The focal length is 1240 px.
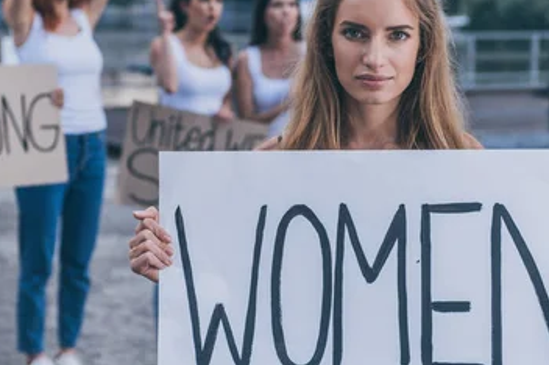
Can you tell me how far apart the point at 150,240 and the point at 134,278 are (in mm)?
4941

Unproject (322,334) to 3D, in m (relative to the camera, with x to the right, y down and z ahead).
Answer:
(0.09, 0.28, 2.30)

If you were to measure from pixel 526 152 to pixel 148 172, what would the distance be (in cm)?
297

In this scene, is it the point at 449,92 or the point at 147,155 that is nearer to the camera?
the point at 449,92

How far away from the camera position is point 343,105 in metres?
2.50

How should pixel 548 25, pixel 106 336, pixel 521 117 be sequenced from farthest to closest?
pixel 548 25
pixel 521 117
pixel 106 336

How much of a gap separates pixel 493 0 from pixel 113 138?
25503 millimetres

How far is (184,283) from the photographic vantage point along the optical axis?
2298 mm

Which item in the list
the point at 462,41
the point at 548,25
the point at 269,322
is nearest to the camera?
the point at 269,322

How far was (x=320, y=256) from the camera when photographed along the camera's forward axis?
7.59 ft

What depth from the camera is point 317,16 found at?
2469 mm

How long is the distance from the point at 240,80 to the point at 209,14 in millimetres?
294

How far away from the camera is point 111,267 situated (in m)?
7.52

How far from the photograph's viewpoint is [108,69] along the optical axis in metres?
24.9

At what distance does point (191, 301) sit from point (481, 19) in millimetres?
37133

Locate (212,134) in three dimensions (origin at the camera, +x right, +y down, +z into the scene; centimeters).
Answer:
(-25, -19, 500)

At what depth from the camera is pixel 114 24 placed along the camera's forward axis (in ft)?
86.6

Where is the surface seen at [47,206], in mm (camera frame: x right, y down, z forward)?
(-875, 94, 4776)

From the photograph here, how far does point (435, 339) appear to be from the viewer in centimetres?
229

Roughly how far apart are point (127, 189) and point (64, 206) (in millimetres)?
296

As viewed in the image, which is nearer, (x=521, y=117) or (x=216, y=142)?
(x=216, y=142)

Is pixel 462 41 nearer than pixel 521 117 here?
No

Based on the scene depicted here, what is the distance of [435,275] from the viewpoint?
231 centimetres
